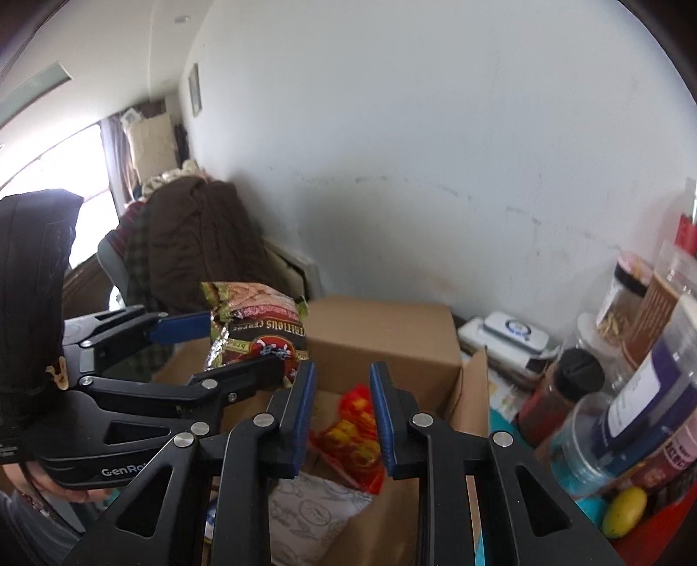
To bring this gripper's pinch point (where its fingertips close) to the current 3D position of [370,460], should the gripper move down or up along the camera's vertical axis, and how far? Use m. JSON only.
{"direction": "down", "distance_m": 0.110}

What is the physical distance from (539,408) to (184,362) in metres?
0.36

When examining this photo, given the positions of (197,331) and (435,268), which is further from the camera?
(435,268)

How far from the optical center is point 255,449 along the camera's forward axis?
66 mm

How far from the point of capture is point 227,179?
125.5cm

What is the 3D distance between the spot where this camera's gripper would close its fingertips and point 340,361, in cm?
14.2

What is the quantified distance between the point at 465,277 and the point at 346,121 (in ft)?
1.22

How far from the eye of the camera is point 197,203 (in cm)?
62.8

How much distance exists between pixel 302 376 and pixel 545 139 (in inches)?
13.59

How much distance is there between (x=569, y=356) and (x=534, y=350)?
0.288ft

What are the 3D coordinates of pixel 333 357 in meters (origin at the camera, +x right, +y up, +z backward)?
(-0.010, -0.061, -0.269)

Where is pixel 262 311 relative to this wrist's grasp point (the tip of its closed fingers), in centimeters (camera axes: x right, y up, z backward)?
(-4.8, 2.8, -2.2)

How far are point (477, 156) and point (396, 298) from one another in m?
0.34

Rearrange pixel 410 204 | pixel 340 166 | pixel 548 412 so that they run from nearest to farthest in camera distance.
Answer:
pixel 548 412, pixel 410 204, pixel 340 166

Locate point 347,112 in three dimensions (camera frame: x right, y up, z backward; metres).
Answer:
(0.009, 0.362, -0.434)

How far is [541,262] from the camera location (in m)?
0.28

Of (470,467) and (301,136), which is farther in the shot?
(301,136)

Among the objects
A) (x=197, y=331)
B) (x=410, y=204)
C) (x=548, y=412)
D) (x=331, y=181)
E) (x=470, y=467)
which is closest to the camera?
(x=470, y=467)

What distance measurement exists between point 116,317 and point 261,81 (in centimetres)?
85.3

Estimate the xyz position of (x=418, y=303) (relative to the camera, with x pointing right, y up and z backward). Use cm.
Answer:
(13.4, -1.1, -46.5)

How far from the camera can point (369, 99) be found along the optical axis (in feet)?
1.25

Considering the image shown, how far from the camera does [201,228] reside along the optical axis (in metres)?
0.64

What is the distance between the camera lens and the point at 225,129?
3.334 ft

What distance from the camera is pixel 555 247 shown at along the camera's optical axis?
254mm

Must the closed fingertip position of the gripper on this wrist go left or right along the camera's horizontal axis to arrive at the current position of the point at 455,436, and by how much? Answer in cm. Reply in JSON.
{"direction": "right", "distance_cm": 3.2}

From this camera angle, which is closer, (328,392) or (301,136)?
(328,392)

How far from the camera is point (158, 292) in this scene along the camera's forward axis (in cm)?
56.9
